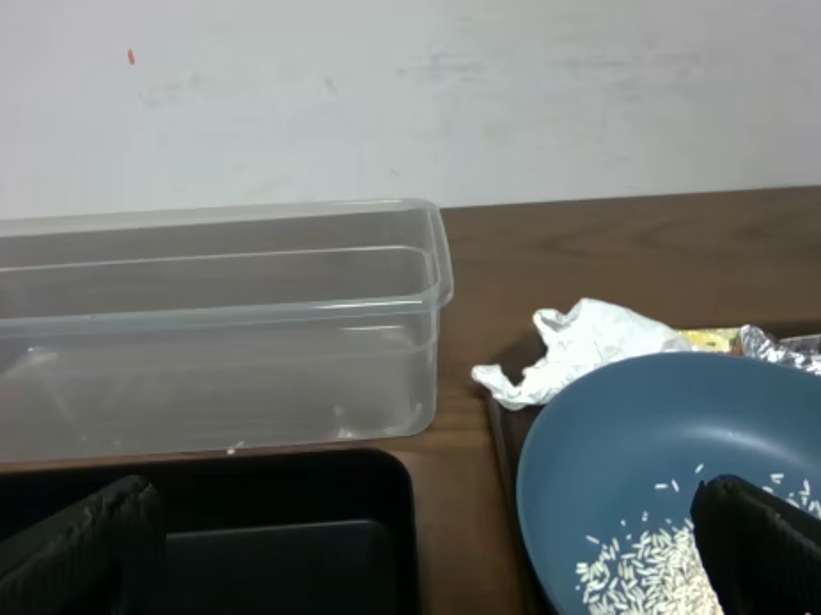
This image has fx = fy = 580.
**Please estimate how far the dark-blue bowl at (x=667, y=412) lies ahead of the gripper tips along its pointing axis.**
18.3 centimetres

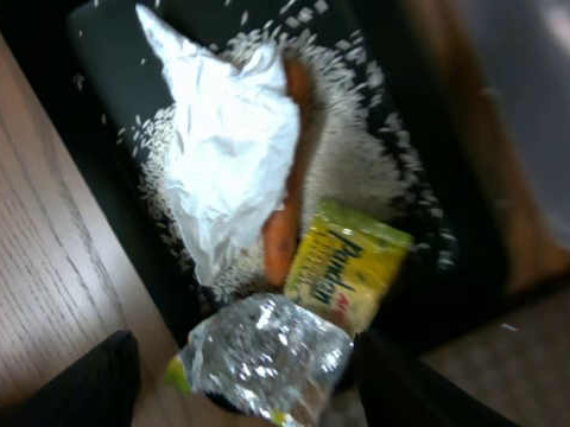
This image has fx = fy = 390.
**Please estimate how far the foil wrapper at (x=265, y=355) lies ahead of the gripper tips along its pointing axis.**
8.8 centimetres

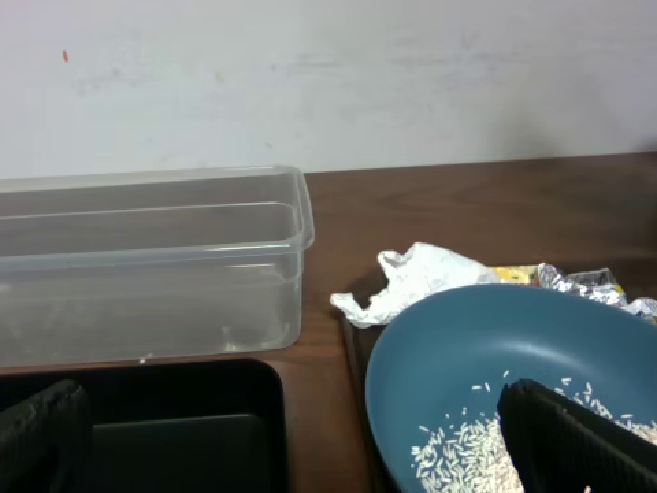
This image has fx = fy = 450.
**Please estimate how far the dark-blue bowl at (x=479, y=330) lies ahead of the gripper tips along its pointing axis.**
18.2 centimetres

